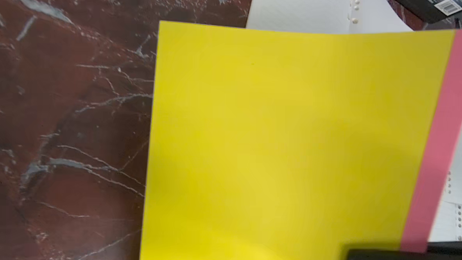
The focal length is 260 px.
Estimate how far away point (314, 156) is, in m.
0.14
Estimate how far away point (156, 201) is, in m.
0.16
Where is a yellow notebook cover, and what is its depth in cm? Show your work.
Location: (292, 120)
Opposite edges: (146, 191), (433, 216)
Apparent size = √((433 − 146)² + (216 − 191)²) = 288 px
True size ≈ 14.7 cm
Distance = focal length × true size ÷ apparent size = 260 × 14.7 ÷ 288 = 13.3 cm
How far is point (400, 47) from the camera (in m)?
0.12
